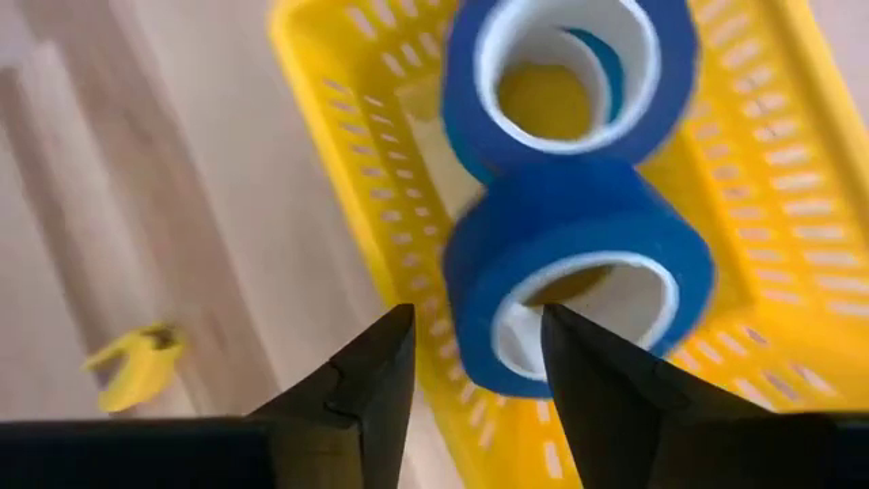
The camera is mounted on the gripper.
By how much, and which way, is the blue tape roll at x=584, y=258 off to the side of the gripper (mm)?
right: 20 mm

